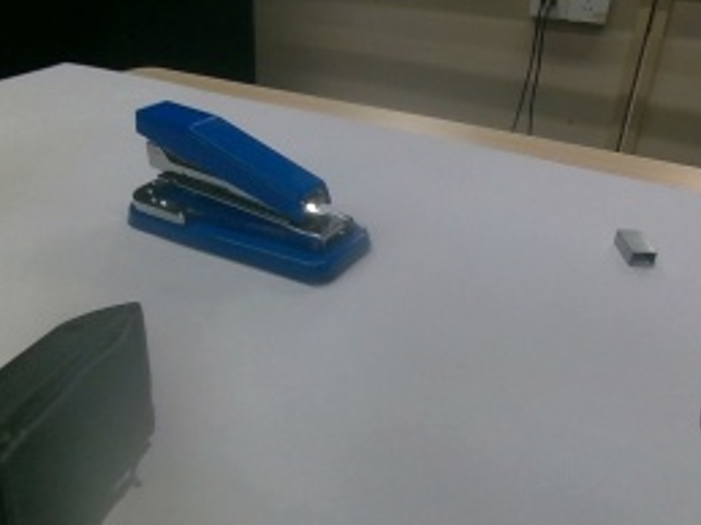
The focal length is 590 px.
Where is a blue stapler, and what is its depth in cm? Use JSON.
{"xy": [235, 202], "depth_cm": 30.0}
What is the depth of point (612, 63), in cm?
133.8
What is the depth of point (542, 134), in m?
1.478
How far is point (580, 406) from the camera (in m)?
0.214
